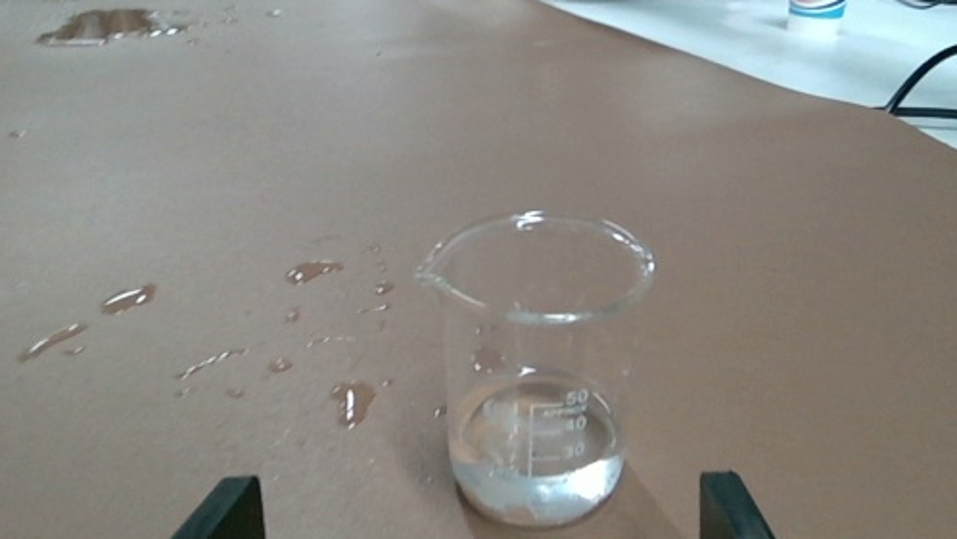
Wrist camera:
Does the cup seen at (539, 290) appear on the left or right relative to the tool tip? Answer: right
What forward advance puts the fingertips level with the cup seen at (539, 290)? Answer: roughly 1.5 in
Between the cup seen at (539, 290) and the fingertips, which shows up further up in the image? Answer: the cup seen at (539, 290)
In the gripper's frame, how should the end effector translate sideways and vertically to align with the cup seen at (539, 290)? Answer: right by 0.5 in / up by 1.4 in
